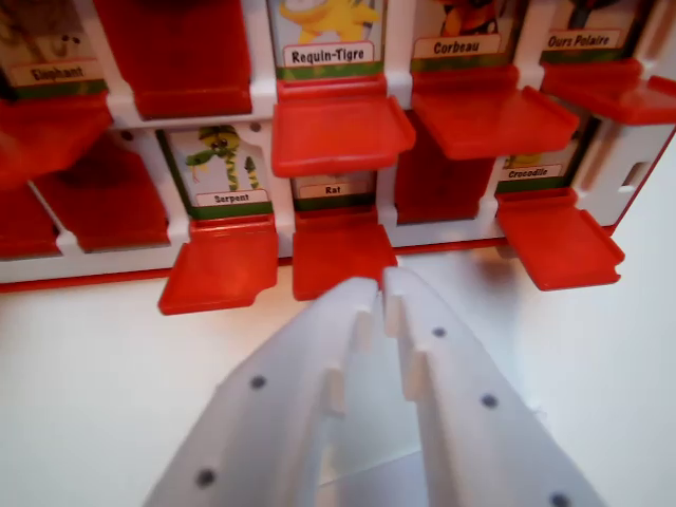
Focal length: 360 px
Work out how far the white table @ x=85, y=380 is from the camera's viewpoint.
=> 12.5 cm.
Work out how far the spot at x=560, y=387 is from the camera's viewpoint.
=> 13.5 cm.
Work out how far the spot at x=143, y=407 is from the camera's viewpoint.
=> 12.6 cm.
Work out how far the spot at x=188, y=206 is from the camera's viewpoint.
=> 11.0 cm.
